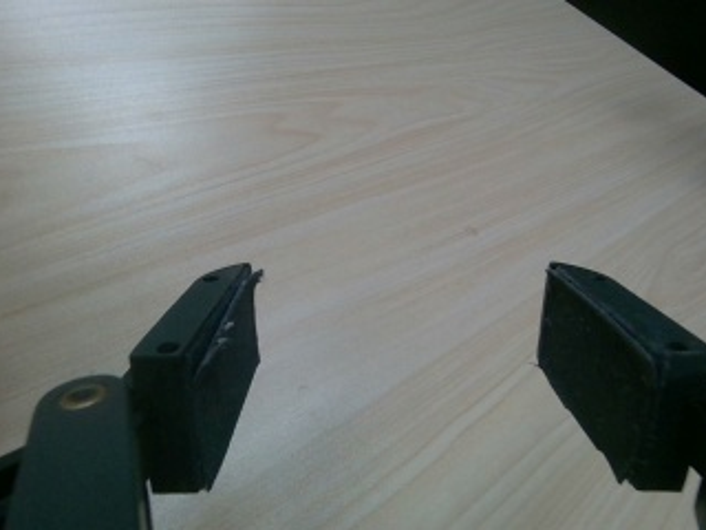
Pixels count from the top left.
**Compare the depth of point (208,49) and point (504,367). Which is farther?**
point (208,49)

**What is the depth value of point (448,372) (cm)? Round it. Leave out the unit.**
18

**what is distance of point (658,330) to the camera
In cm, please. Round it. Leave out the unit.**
7

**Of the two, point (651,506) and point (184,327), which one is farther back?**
point (651,506)

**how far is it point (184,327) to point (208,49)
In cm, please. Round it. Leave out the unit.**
24

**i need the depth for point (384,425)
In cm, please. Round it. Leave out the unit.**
16

